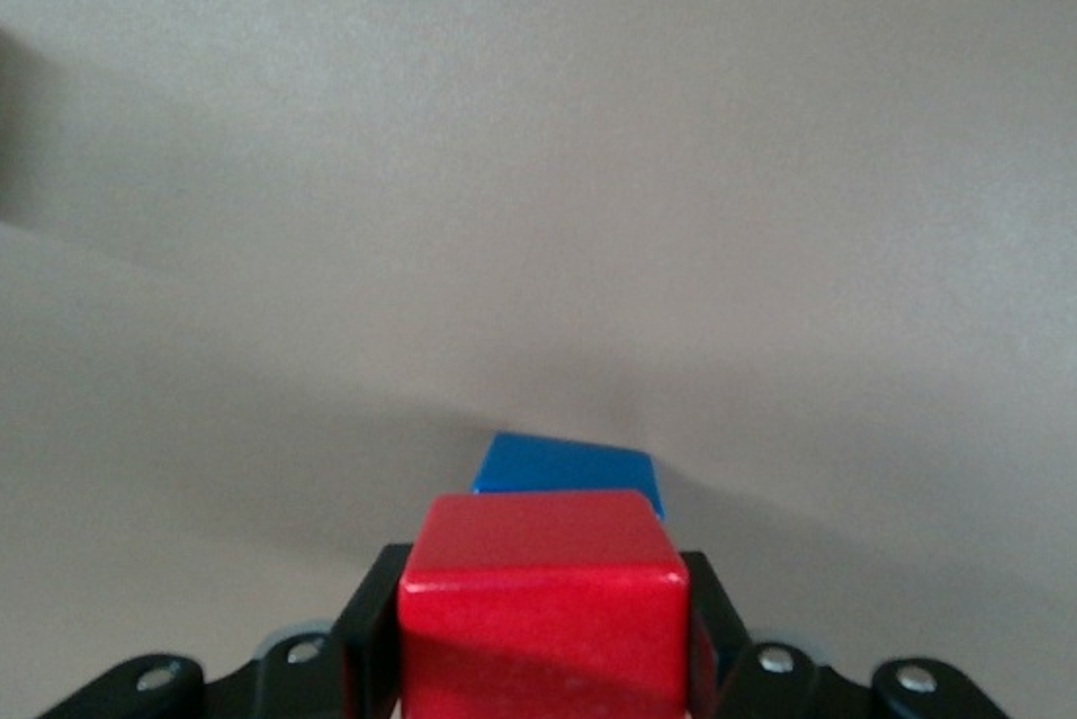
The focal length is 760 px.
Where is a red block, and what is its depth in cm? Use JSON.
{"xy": [544, 603], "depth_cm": 13.0}
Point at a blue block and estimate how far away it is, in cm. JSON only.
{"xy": [522, 462], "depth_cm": 21.2}
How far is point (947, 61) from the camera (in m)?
0.224
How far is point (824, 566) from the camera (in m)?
0.242
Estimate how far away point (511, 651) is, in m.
0.131
